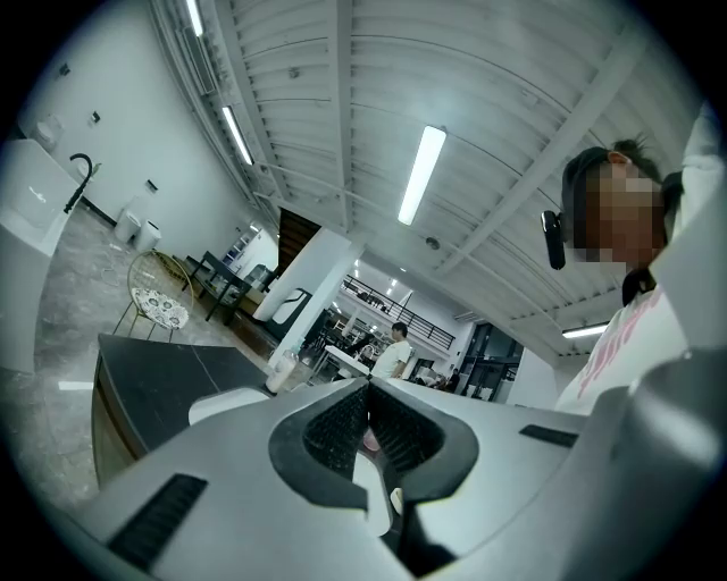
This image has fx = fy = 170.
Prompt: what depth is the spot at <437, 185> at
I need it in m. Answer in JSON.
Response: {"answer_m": 1.64}

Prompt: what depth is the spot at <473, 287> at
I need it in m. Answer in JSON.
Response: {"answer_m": 2.76}

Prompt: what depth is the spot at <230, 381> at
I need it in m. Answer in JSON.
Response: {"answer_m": 0.36}

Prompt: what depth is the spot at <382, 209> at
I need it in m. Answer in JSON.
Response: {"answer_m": 2.34}

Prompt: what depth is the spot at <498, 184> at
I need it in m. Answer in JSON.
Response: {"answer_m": 1.23}

